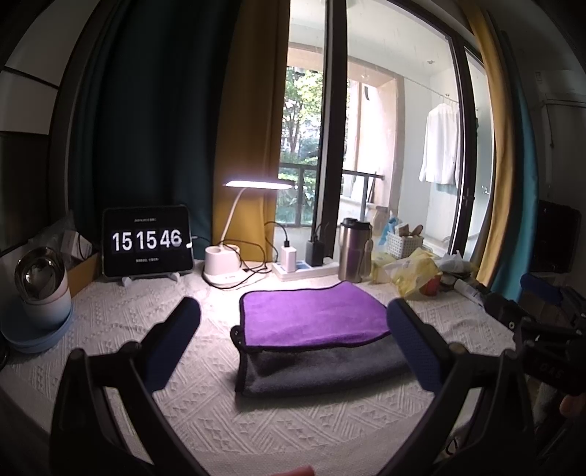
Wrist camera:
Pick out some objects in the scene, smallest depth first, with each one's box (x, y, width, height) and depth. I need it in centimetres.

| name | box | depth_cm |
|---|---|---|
| purple and gray towel | [231, 282, 177, 115] | 34.0 |
| yellow plastic bag | [383, 248, 57, 49] | 47.7 |
| black tablet | [102, 205, 91, 73] | 48.8 |
| white desk lamp | [204, 179, 89, 107] | 53.8 |
| white charger | [279, 246, 18, 27] | 55.3 |
| white power strip | [271, 258, 68, 23] | 58.4 |
| black power adapter | [305, 224, 19, 43] | 59.8 |
| white basket | [386, 233, 37, 26] | 63.0 |
| white shirt | [419, 103, 41, 81] | 157.5 |

